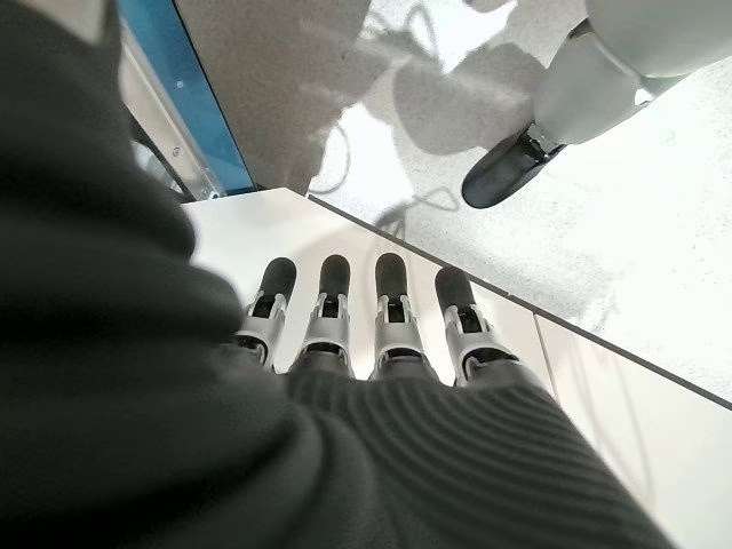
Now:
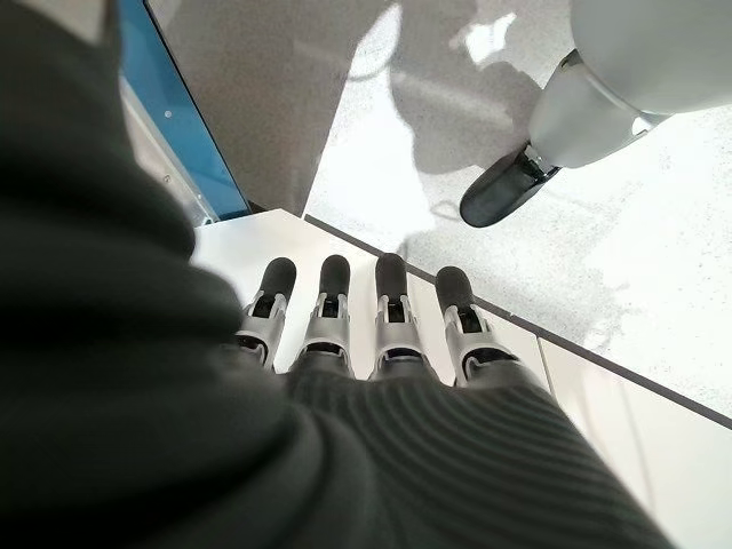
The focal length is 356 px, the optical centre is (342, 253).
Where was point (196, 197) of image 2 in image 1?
[203, 170]
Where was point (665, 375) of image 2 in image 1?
[656, 354]
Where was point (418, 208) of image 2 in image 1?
[420, 190]
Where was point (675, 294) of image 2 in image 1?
[669, 274]
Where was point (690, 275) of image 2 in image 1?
[684, 255]
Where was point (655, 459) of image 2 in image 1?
[645, 426]
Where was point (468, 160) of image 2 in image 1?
[471, 142]
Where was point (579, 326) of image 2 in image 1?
[575, 306]
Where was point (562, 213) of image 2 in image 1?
[561, 195]
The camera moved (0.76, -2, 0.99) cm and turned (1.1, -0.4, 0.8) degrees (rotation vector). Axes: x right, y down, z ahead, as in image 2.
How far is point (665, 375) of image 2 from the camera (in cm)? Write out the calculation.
Same point in image 1: (656, 354)
Lens distortion: too large to triangulate
Estimated depth ~ 48.4 cm
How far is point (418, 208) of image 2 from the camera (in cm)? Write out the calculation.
Same point in image 1: (420, 190)
Lens distortion: small
Corrected for the turn = (420, 190) rotated by (-1.1, 0.4, -0.8) degrees = (422, 196)
Parallax in y = 196 - 208 = -12 px
Pixels from centre = 196 - 253 = -57 px
Depth = (focal length * move down - pixels from centre * move ahead) / parallax = (356 * (-2) - (-57) * 0.99) / (-12) = (-712 - (-56.43)) / (-12) = -655.57 / (-12) = 54.6 cm
